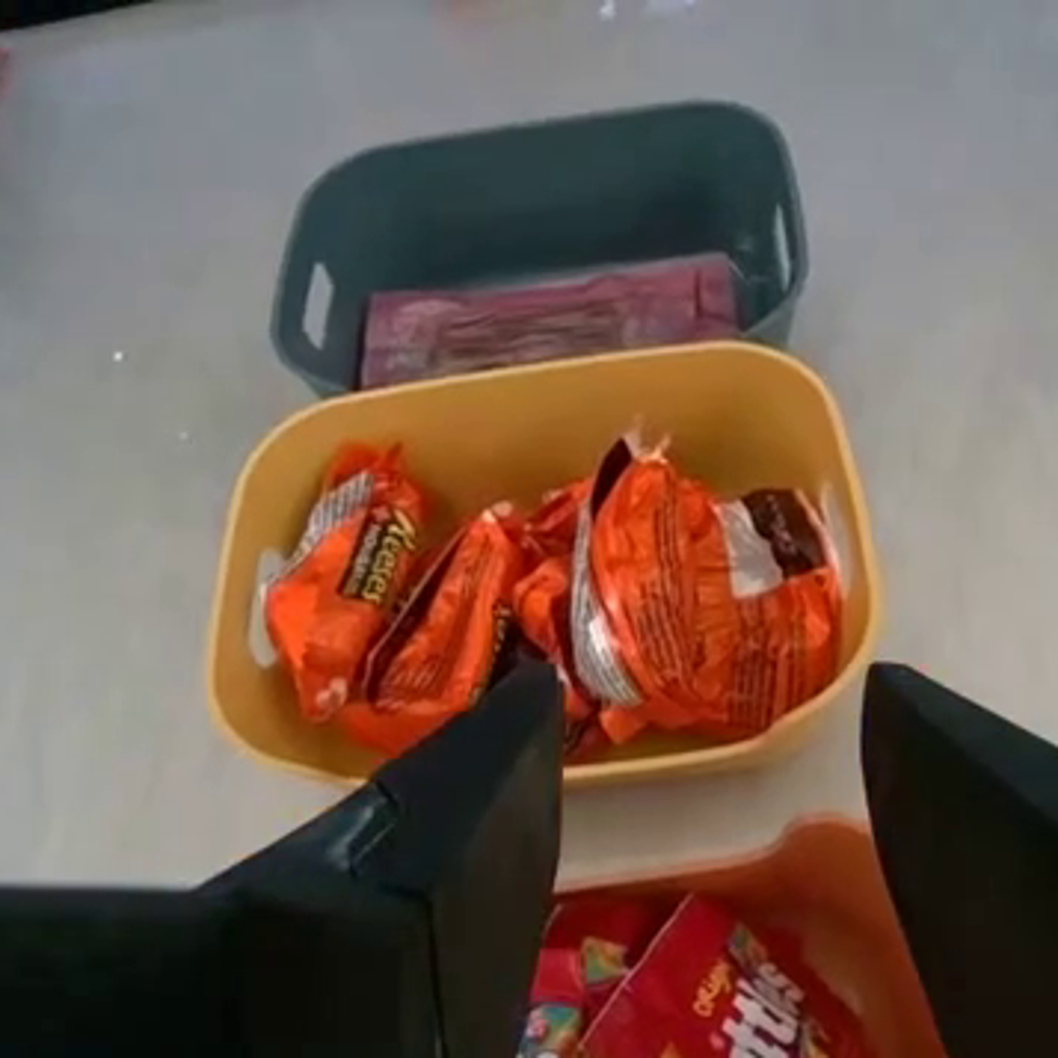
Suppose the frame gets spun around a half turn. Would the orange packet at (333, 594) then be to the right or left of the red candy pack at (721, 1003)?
right
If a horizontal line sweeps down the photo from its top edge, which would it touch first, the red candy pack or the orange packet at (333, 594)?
the orange packet
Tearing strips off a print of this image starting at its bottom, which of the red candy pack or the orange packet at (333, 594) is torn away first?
the red candy pack
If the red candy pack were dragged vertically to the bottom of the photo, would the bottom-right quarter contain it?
yes
